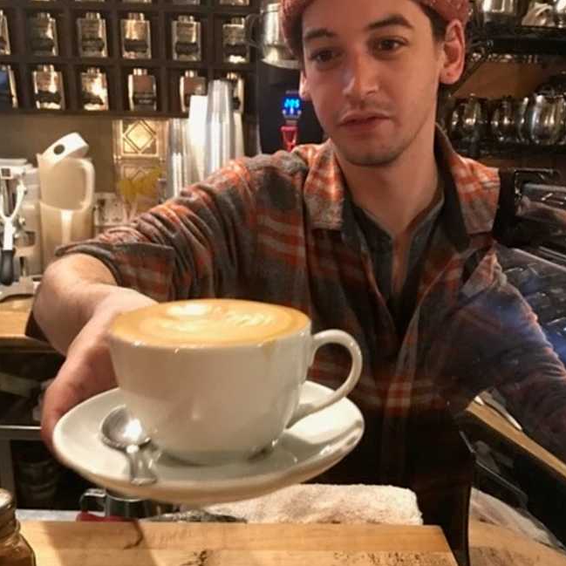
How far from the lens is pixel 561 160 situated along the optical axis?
2701mm

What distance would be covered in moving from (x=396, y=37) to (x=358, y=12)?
0.07 metres

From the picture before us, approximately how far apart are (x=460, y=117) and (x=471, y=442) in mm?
1830

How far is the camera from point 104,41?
96.4 inches

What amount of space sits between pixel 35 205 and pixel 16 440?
77 centimetres

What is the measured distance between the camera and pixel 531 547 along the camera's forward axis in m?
0.63

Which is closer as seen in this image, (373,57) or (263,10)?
(373,57)

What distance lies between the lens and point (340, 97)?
1097 mm

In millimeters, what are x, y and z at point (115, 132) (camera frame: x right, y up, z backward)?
(-609, 549, -2581)

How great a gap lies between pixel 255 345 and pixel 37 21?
2.30 metres

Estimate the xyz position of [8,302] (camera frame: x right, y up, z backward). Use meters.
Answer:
(-0.82, -0.06, -2.12)

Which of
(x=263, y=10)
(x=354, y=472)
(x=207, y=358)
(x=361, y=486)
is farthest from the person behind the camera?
(x=263, y=10)

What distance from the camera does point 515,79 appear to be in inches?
104

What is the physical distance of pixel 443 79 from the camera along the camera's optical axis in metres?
1.27

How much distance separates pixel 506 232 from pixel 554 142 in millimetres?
1235

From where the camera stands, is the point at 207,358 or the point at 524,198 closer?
the point at 207,358

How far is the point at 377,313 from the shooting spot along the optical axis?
3.86ft

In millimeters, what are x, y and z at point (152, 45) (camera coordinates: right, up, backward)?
(-453, 822, -2458)

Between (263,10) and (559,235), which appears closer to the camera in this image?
(559,235)

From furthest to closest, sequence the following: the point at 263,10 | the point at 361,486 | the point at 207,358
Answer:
the point at 263,10 > the point at 361,486 > the point at 207,358

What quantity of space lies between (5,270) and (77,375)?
5.78 ft

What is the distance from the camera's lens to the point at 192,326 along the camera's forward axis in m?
0.50

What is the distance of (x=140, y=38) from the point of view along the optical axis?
245 centimetres
